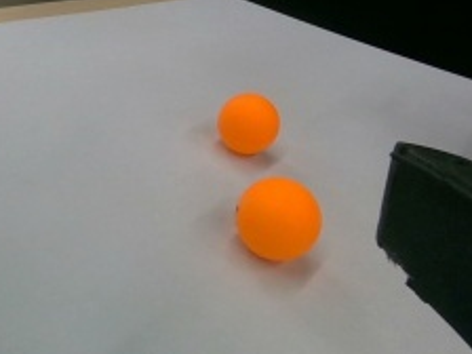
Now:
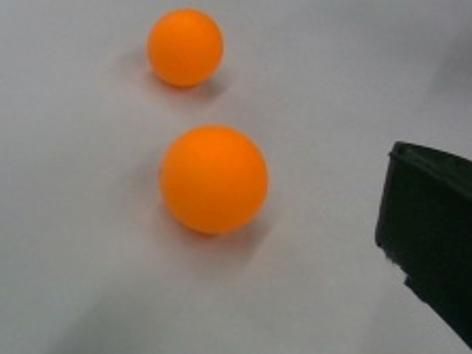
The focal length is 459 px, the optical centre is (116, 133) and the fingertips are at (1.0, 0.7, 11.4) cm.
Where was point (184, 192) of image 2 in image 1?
[256, 224]
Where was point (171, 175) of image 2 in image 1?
[246, 211]
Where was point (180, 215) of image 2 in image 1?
[251, 244]
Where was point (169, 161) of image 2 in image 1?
[244, 200]
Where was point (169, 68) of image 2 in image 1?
[236, 138]
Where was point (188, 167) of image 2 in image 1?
[260, 204]
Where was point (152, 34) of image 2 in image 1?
[222, 111]
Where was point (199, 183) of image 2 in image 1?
[270, 216]
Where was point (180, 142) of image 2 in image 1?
[251, 187]
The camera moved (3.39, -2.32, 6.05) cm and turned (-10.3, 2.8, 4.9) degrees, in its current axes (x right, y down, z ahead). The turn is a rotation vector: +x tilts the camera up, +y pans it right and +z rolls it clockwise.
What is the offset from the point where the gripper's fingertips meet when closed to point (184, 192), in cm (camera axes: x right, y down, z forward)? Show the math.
Match in image 1: (256, 224)
Lens distortion: small
With the camera's turn undone = (256, 224) rotated by (10.3, -2.8, -4.9) degrees = (233, 129)
Disparity in y = 129 - 192 = -63 px
Pixels from centre = 129 - 133 = -4 px
Depth = (focal length * move down - pixels from centre * move ahead) / disparity = (459 * (-2.32) - (-4) * 6.05) / (-63) = (-1064.88 - (-24.2)) / (-63) = -1040.68 / (-63) = 16.5 cm
Right of the camera = (x - centre x) * depth / focal length = (184 - 116) * 16.5 / 459 = 2.4 cm
Down from the camera = (y - centre y) * depth / focal length = (192 - 133) * 16.5 / 459 = 2.1 cm
Offset = (right, down, depth) - fingertips = (2.4, 2.1, 16.5) - (1.0, 0.7, 11.4) = (1.4, 1.4, 5.1) cm
Between the fingers? no
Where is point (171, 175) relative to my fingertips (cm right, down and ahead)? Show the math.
Match in image 1: (246, 211)
Lens distortion: small
With the camera's turn undone = (246, 211) rotated by (10.3, -2.8, -4.9) degrees = (223, 117)
Disparity in y = 117 - 175 = -58 px
Pixels from centre = 117 - 133 = -16 px
Depth = (focal length * move down - pixels from centre * move ahead) / disparity = (459 * (-2.32) - (-16) * 6.05) / (-58) = (-1064.88 - (-96.8)) / (-58) = -968.08 / (-58) = 16.7 cm
Right of the camera = (x - centre x) * depth / focal length = (171 - 116) * 16.7 / 459 = 2.0 cm
Down from the camera = (y - centre y) * depth / focal length = (175 - 133) * 16.7 / 459 = 1.5 cm
Offset = (right, down, depth) - fingertips = (2.0, 1.5, 16.7) - (1.0, 0.7, 11.4) = (1.0, 0.8, 5.3) cm
Between the fingers? no
